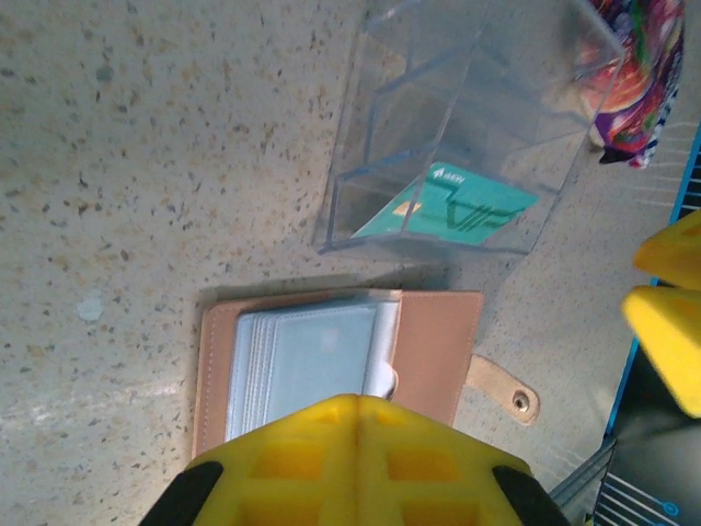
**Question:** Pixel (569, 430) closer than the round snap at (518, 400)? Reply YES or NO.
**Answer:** NO.

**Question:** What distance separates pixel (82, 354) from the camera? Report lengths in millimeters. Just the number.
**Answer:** 137

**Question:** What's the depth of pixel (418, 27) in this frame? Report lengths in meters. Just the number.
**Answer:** 0.192

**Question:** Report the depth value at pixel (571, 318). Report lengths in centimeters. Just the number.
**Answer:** 40.8

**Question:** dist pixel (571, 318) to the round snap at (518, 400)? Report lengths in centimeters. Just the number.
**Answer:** 20.7

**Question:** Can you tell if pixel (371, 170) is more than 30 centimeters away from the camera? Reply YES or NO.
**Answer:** NO.

